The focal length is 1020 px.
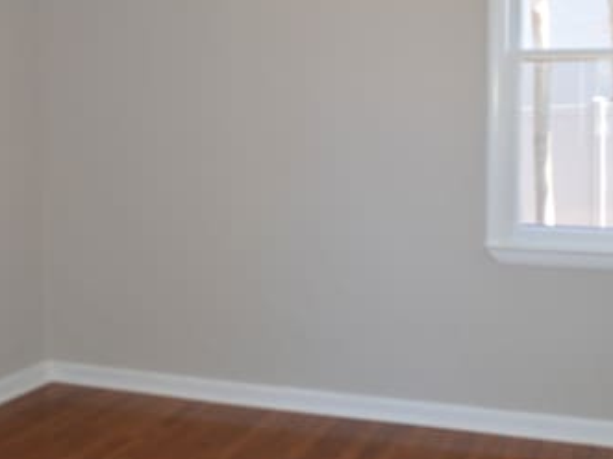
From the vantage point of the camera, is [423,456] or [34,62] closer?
[423,456]

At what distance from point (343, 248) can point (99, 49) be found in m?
1.47

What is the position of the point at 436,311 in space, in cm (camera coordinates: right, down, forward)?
(53, 33, 425)

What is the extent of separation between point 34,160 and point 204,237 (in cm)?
91

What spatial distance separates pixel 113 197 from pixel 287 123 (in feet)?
3.04

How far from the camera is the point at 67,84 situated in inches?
185

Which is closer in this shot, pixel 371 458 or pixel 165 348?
pixel 371 458

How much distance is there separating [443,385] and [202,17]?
1879 millimetres

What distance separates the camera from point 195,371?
4622mm

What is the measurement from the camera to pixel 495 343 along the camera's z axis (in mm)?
4190

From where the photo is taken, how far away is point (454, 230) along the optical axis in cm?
419

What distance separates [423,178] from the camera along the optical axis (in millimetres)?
4193

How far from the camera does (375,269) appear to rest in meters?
4.31

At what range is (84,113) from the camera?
15.4ft

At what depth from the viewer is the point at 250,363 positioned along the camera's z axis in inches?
179

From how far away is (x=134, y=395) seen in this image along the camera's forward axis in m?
4.66

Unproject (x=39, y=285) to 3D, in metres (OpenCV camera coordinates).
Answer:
(-1.27, 0.27, 4.80)

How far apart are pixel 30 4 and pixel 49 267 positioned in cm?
124

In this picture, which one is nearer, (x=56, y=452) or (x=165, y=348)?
(x=56, y=452)

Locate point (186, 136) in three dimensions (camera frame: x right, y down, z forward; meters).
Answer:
(-0.54, -0.42, 4.53)

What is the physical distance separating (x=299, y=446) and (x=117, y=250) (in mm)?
1327
